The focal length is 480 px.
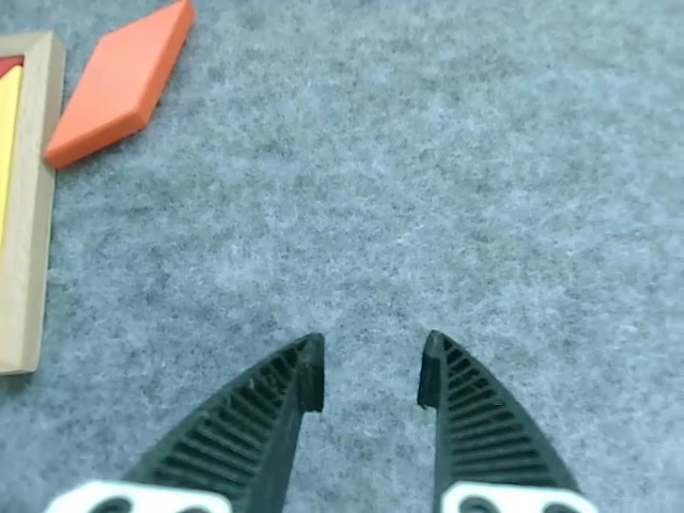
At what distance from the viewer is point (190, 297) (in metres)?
0.15

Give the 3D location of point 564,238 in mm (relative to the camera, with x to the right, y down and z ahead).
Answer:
(66, -6, 151)

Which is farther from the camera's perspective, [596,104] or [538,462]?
[596,104]

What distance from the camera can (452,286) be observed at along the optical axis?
15.0cm

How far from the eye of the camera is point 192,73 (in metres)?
0.17

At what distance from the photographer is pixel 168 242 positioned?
15.8 cm

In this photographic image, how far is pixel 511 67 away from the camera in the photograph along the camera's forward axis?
0.553 feet

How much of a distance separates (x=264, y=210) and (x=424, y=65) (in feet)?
0.25

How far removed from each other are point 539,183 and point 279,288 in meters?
0.09

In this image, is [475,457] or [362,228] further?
[362,228]

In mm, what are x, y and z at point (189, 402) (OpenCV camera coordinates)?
(-49, 43, 145)

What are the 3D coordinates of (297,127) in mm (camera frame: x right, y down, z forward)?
(-20, -45, 167)

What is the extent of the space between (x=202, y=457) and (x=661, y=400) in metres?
0.13

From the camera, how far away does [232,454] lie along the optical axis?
87mm

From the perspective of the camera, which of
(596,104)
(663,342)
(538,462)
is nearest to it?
(538,462)

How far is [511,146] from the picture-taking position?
0.527 feet

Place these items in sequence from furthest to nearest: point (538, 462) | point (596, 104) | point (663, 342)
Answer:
point (596, 104)
point (663, 342)
point (538, 462)

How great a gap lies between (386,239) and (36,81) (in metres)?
0.13

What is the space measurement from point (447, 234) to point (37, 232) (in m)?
0.13

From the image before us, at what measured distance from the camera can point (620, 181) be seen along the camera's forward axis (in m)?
0.15

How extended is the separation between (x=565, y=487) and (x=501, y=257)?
82 mm

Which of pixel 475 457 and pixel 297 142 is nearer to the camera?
pixel 475 457

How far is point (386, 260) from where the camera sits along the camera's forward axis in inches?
6.01
